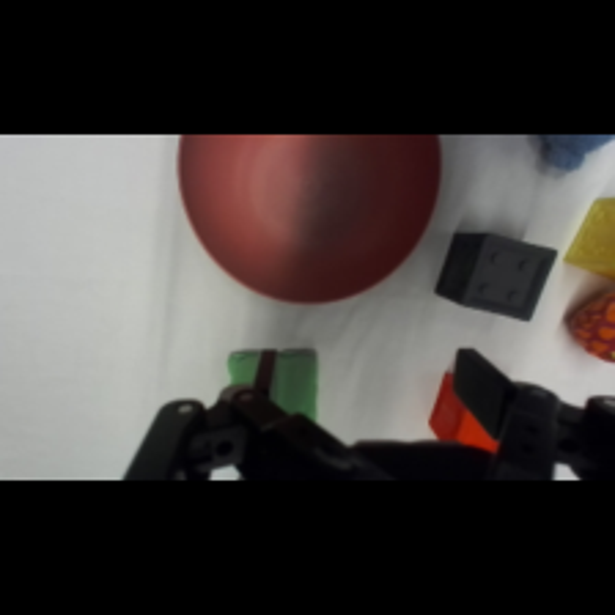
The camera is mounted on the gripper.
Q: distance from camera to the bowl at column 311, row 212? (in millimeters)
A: roughly 281 mm
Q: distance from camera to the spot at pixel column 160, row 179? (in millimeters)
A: roughly 277 mm
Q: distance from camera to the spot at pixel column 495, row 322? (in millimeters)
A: roughly 304 mm
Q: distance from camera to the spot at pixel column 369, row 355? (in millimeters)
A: roughly 311 mm
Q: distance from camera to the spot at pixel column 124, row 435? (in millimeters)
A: roughly 331 mm
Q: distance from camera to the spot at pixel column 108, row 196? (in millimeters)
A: roughly 280 mm
